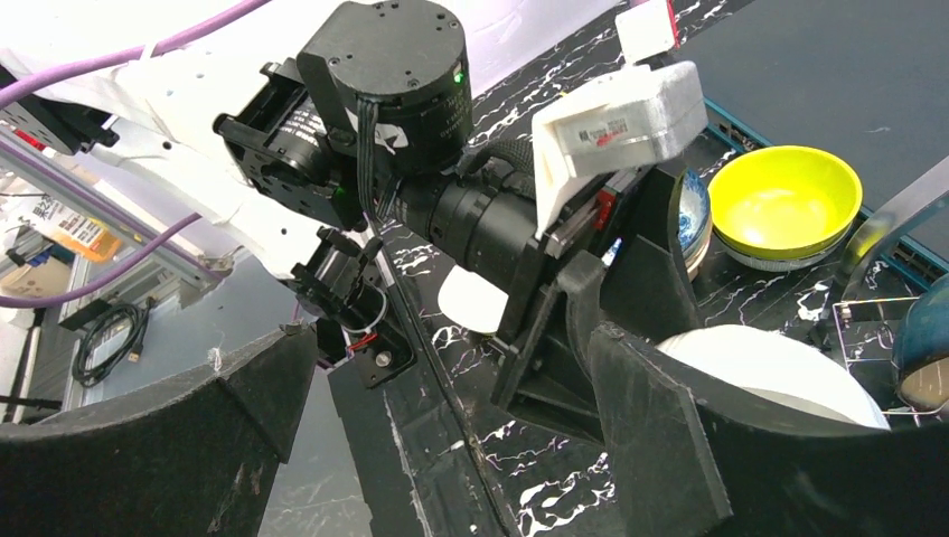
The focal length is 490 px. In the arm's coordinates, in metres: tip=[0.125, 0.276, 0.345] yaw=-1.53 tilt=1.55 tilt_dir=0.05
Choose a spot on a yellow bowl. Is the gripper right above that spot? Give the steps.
Yellow bowl: at (786, 190)
Going straight down, the gripper lands at: (623, 529)
Error right in the picture ≈ 0.209 m
Error up in the picture ≈ 0.251 m
Picture right, in the arm's axes = (cos(yaw), sin(yaw)) = (cos(-1.53), sin(-1.53)) = (0.041, -0.999)
Picture up, in the arm's axes = (-sin(yaw), cos(yaw)) = (0.999, 0.041)
Move = error right * picture right + error up * picture up = 0.209 * (0.041, -0.999) + 0.251 * (0.999, 0.041) = (0.259, -0.199) m
Goal = tip + move = (0.125, 0.276) + (0.259, -0.199) = (0.384, 0.077) m
Distance to move = sqrt(0.259^2 + (-0.199)^2) = 0.327 m
Lined up (within 0.02 m)? 0.327 >= 0.02, so no
